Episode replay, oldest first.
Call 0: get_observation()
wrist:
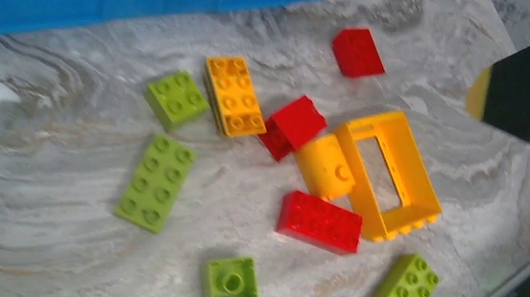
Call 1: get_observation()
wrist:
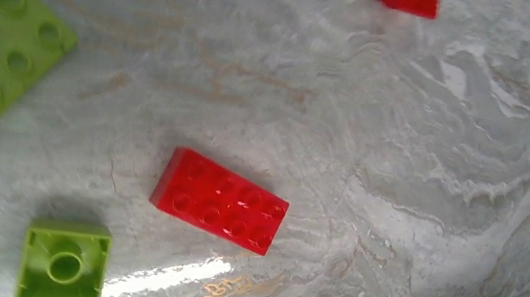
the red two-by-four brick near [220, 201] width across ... 31 mm.
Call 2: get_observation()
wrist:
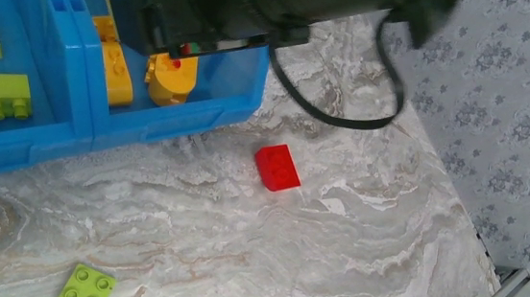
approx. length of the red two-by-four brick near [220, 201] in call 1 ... 65 mm.
